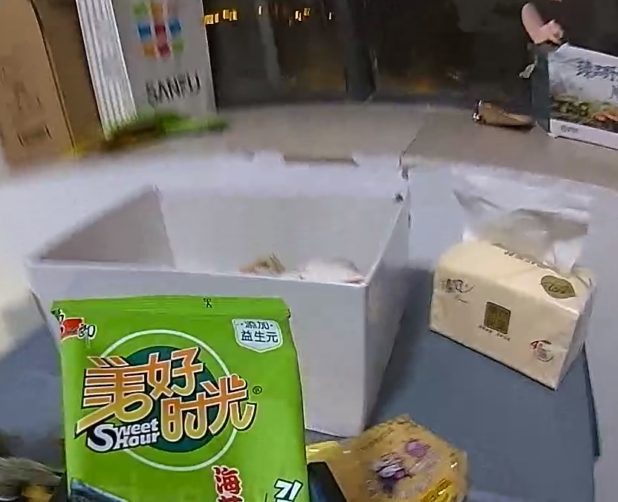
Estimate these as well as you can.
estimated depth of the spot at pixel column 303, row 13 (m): 0.96
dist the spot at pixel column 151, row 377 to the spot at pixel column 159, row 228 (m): 0.43
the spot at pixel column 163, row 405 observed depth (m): 0.09
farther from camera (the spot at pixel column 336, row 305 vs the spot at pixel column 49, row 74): spot at pixel column 49, row 74
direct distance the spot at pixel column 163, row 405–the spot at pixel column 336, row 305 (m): 0.16
